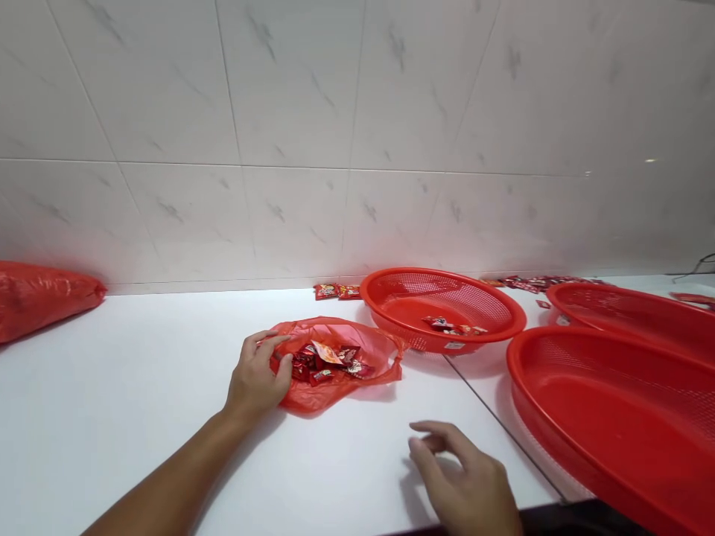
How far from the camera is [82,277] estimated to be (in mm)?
511

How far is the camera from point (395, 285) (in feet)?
2.647

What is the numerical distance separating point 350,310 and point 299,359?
0.254 m

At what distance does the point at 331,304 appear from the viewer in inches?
27.06

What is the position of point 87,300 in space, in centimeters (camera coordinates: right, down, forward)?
(-71.6, 11.7, 53.3)

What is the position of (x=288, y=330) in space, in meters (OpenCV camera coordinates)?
(-0.127, 0.153, 0.417)

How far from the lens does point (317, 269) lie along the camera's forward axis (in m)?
0.724

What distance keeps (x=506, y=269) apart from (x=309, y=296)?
2.472 ft

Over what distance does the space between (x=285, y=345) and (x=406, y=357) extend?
10.21 inches

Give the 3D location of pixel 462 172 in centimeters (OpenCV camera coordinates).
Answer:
(26.8, -32.9, 65.7)

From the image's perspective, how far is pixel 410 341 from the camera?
0.553 meters

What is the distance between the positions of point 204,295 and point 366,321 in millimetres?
508

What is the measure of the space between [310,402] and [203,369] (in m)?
0.312

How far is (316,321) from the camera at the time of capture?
0.467 m

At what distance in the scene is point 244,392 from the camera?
293 mm

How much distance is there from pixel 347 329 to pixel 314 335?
0.251ft

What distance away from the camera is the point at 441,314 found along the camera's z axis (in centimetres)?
68.0

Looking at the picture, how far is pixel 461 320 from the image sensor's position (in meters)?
0.648
